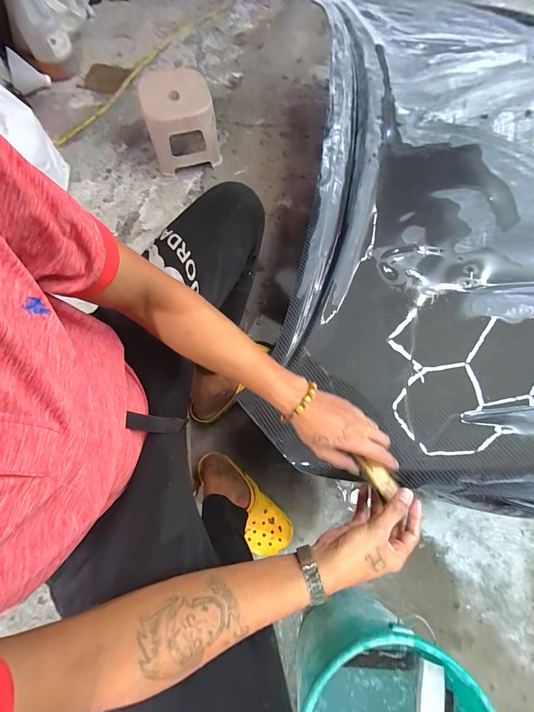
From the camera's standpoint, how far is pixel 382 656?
0.47m

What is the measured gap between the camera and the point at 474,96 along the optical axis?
0.68 meters

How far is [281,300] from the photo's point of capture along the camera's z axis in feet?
2.96

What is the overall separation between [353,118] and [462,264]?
1.593 ft

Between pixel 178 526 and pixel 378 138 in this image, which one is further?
pixel 378 138

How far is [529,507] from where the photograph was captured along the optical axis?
0.49m

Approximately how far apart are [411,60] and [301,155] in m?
0.42

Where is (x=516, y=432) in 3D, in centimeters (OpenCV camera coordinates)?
(39.1, 12.0, 47.1)

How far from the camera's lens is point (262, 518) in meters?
0.65

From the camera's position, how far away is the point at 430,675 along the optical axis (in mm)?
457

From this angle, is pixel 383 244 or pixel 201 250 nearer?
pixel 201 250

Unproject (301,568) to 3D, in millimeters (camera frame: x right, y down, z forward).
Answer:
(38, 233, 330)

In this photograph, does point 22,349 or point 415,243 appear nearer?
point 22,349

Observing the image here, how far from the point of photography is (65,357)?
0.27 meters

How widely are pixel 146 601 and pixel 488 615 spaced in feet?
2.43

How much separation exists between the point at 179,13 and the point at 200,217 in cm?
170.7

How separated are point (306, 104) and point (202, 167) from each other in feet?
1.80

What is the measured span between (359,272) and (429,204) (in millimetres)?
194

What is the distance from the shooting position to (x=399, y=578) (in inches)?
25.62

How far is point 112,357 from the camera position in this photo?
392 mm

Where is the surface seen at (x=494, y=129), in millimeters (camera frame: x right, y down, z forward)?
(469, -468, 621)

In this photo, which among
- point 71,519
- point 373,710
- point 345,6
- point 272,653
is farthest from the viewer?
point 345,6

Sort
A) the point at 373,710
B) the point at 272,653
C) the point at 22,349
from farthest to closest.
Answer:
the point at 373,710 → the point at 272,653 → the point at 22,349
